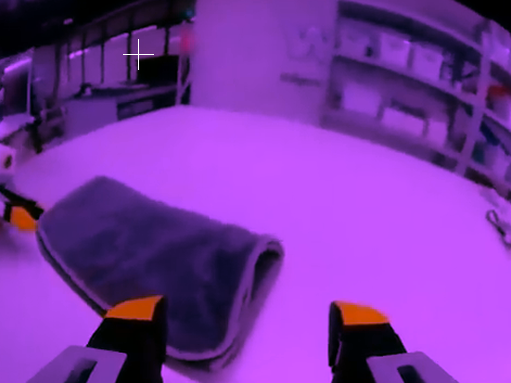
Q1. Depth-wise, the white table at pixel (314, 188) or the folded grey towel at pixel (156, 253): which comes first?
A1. folded grey towel

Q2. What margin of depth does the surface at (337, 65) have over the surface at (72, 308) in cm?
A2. 198.5

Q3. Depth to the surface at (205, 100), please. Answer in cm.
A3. 273.7

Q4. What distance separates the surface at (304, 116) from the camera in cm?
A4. 257.2

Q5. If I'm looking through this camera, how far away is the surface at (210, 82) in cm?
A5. 261.2

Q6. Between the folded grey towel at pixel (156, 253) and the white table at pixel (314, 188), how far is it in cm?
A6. 34.1

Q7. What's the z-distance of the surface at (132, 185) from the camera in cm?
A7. 40.4

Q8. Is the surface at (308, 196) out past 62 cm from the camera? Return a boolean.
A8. false

